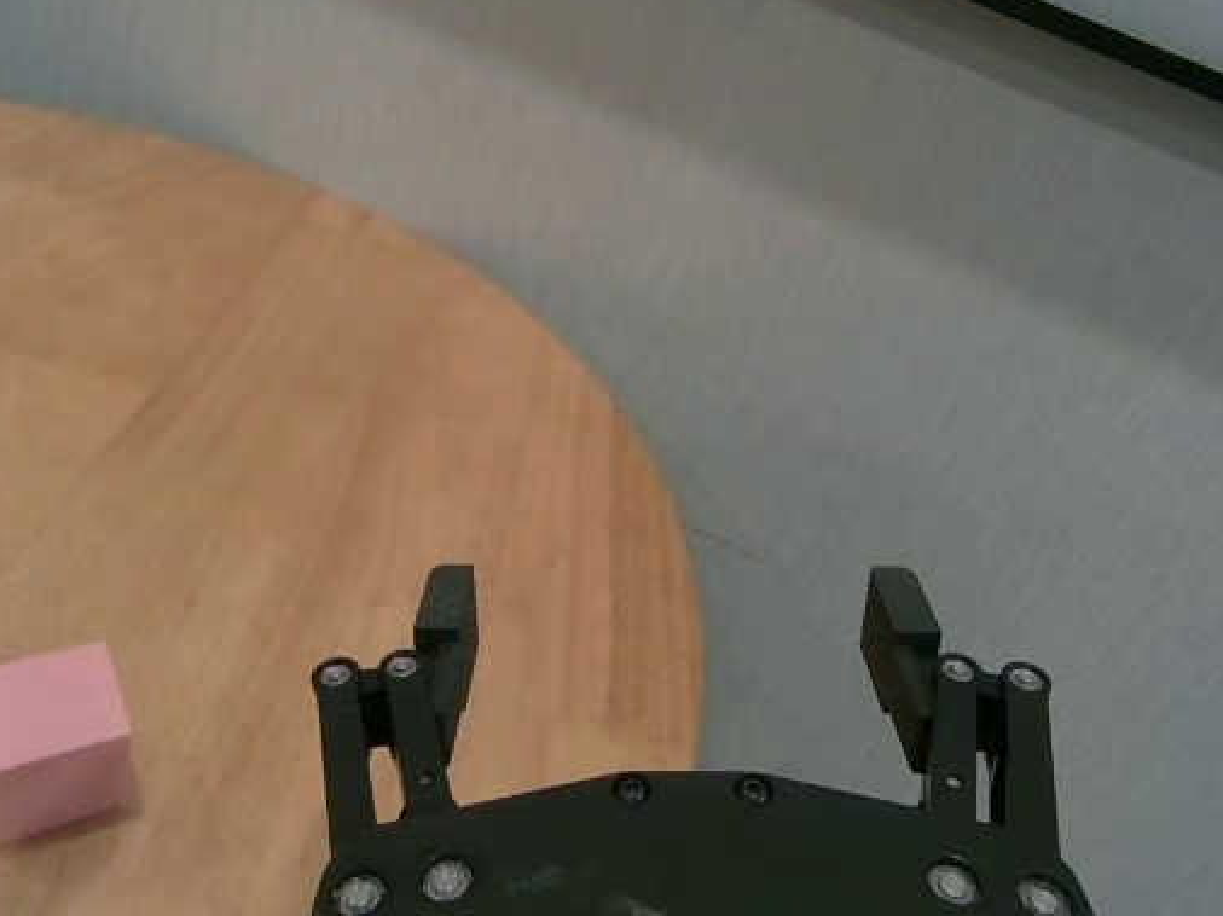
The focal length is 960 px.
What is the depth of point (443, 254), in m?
0.573
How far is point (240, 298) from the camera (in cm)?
46.2
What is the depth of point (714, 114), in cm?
51.6
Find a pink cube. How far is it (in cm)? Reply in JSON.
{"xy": [54, 723], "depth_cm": 22.4}
